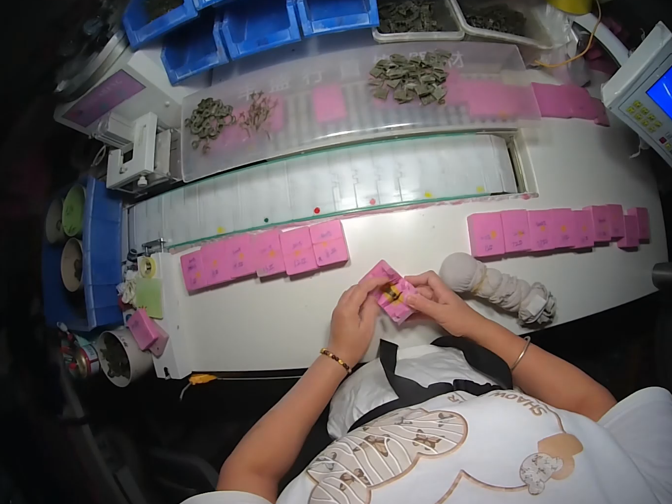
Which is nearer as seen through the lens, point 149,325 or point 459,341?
point 459,341

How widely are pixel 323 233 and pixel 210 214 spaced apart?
0.238 m

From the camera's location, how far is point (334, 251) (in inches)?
19.25

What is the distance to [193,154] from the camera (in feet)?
1.512

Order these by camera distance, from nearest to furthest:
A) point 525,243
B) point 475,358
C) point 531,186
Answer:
point 475,358, point 525,243, point 531,186

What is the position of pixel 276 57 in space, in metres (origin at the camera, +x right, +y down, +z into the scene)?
(-0.141, -0.429, 0.556)

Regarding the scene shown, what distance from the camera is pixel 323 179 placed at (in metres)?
0.520

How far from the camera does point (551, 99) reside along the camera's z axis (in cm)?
45.2

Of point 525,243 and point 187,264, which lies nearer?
point 525,243

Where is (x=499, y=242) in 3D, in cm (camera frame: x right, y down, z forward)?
(27.1, -1.7, 44.9)

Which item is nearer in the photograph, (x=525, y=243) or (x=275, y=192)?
(x=525, y=243)

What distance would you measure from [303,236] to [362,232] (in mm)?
100

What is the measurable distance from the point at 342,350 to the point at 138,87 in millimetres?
577

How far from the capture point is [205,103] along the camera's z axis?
17.39 inches

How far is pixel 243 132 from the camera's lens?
0.447 meters

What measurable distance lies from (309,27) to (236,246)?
0.393 m

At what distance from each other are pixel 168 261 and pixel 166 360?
8.11 inches

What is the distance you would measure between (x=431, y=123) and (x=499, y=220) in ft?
0.728

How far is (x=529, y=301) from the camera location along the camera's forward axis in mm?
418

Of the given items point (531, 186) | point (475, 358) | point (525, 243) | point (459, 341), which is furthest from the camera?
point (531, 186)

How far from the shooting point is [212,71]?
0.575 meters

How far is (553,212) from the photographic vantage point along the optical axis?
1.433 ft

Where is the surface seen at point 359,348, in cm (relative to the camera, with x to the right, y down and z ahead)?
(3.2, 13.5, 40.9)
